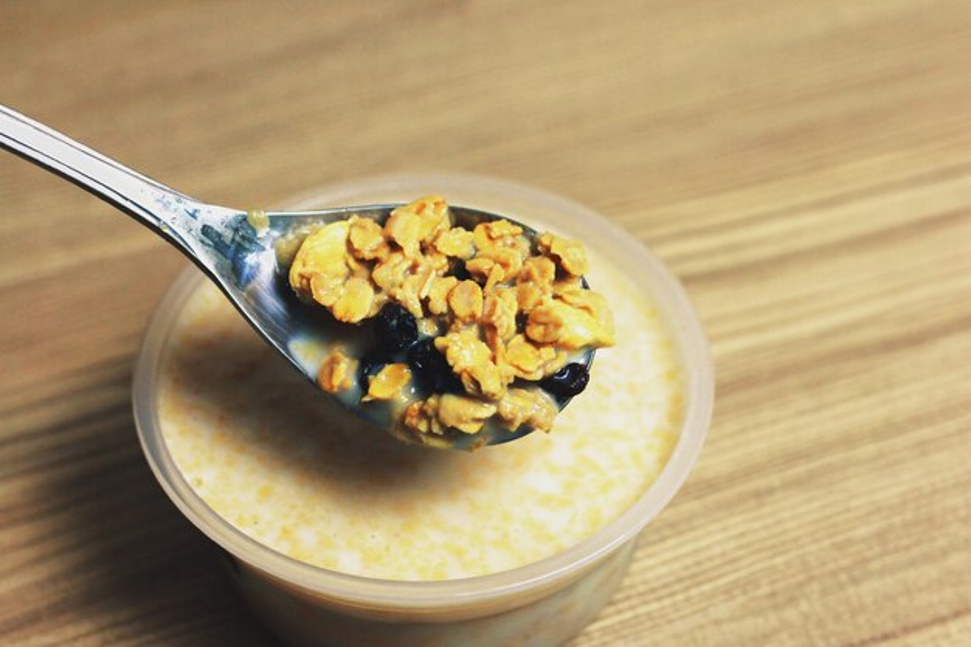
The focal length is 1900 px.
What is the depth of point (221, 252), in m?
0.293
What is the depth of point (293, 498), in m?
0.300
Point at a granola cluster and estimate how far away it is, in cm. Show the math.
Location: (456, 307)
Edges: (292, 264), (608, 345)
Size in pixels = √((608 - 292)² + (345 - 264)²) = 326 px
Real size ≈ 4.9 cm
Depth = focal length × real size / size in pixels = 1900 × 4.9 / 326 = 28.6 cm
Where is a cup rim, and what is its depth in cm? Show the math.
Location: (476, 584)
Edges: (155, 477), (709, 370)
Size in pixels = √((709 - 155)² + (477 - 370)²) = 564 px
Real size ≈ 8.8 cm
Depth = focal length × real size / size in pixels = 1900 × 8.8 / 564 = 29.6 cm
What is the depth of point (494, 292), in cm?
28.5
